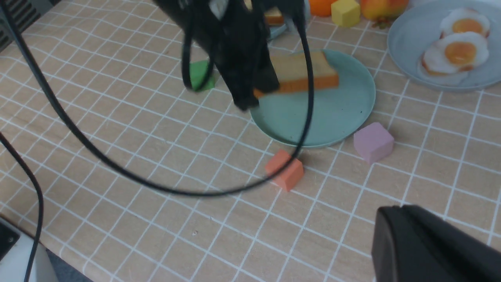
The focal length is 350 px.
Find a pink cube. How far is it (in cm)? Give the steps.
Pixel: (373, 138)
Opposite edges: (357, 151), (390, 134)
Span in pixels = sqrt((390 - 357)^2 + (151 - 134)^2) = 37 px
Real span: about 4.7 cm
Distance from the camera = focal length * real span / span in pixels = 350 * 4.7 / 37 = 44.5 cm
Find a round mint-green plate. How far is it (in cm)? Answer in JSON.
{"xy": [343, 106], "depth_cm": 53.5}
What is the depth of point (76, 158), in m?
0.600
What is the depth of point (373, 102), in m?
0.505
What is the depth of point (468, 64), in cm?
49.7
